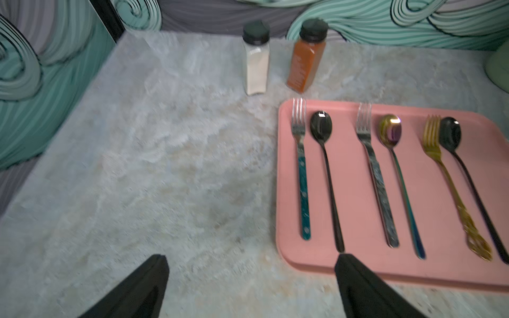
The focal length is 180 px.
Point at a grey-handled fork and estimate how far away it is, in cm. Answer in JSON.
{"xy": [363, 127], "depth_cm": 31.8}
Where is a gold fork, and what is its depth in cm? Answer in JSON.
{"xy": [432, 131], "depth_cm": 30.0}
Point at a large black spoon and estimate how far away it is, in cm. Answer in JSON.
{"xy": [449, 125], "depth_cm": 29.5}
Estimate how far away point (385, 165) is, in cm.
28.8
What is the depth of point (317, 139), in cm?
30.4
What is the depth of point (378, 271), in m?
0.222
